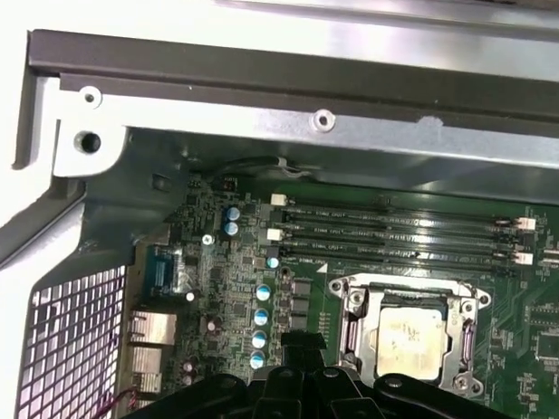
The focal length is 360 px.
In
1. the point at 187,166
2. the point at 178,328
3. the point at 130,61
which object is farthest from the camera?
the point at 178,328

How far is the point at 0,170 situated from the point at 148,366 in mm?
155

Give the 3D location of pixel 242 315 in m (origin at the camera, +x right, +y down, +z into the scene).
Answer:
(-0.023, 0.067, 0.226)

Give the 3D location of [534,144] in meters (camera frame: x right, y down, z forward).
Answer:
(0.056, -0.014, 0.077)

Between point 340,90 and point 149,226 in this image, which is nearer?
point 340,90

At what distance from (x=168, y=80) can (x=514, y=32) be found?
0.285 meters

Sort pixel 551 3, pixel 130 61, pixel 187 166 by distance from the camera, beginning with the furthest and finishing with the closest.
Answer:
pixel 551 3 > pixel 187 166 > pixel 130 61

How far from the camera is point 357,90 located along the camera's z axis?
0.253ft

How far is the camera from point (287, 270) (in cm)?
22.7

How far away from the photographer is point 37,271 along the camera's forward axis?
0.090 m

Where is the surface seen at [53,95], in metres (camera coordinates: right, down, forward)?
(-0.049, -0.025, 0.077)

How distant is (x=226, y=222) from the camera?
0.736 feet

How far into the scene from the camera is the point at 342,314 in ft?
0.730

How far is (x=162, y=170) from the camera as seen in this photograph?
145mm

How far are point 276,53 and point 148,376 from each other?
0.660 feet

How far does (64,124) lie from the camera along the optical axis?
3.04 inches

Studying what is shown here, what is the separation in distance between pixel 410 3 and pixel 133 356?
0.971 ft

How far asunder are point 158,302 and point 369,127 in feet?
0.582

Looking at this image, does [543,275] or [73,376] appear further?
[543,275]

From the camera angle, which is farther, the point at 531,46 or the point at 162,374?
the point at 531,46

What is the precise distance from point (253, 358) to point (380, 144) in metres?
0.179

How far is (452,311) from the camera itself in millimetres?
219

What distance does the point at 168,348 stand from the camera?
0.691ft
